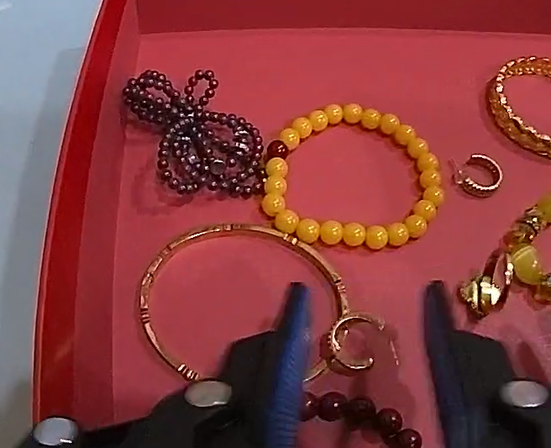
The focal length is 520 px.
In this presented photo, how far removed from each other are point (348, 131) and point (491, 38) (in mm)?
101

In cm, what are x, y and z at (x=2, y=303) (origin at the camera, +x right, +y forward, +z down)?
(-8.9, 15.0, 2.8)

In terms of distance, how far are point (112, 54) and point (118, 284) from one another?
77 millimetres

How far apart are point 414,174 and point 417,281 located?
0.141 ft

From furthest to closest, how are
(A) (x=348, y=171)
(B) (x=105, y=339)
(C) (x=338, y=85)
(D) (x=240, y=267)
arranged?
(C) (x=338, y=85) → (A) (x=348, y=171) → (D) (x=240, y=267) → (B) (x=105, y=339)

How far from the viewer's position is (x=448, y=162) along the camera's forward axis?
185 mm

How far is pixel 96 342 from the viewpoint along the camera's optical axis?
131 mm

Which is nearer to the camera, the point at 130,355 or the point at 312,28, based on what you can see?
the point at 130,355

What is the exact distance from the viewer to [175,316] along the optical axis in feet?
0.495

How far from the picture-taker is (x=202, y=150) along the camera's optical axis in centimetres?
17.4

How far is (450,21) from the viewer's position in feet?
0.727

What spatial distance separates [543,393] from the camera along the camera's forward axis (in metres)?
0.073

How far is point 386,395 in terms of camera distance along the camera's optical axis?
0.459 ft

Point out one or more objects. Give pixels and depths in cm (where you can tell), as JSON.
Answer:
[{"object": "small gold hoop", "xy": [350, 345]}, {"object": "red tray", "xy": [76, 204], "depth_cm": 12.7}]

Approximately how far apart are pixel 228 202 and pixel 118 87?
2.25 inches

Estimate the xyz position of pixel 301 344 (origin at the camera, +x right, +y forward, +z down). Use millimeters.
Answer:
(5, 107, 25)

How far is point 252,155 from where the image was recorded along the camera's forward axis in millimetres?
176

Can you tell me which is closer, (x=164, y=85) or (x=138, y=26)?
(x=164, y=85)
